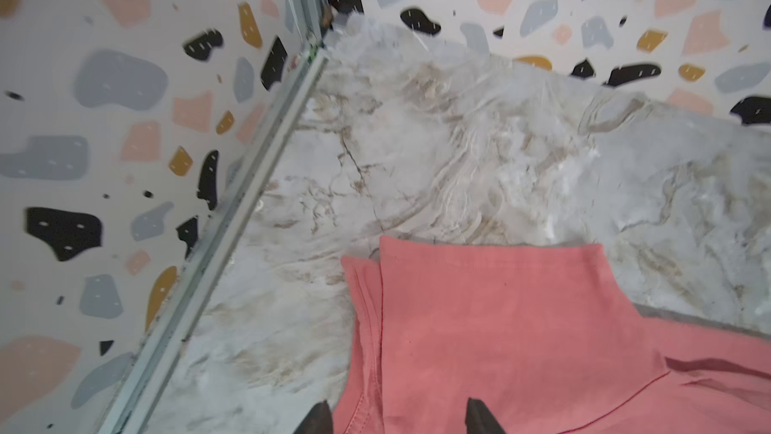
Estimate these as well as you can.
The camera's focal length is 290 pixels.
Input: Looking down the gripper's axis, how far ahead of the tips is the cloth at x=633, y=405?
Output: Around 7.9 centimetres to go.
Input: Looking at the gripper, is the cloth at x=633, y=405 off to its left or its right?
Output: That's right.
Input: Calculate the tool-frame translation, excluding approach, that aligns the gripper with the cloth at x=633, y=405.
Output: You'd move 17.5 centimetres to the right and 10.0 centimetres down.
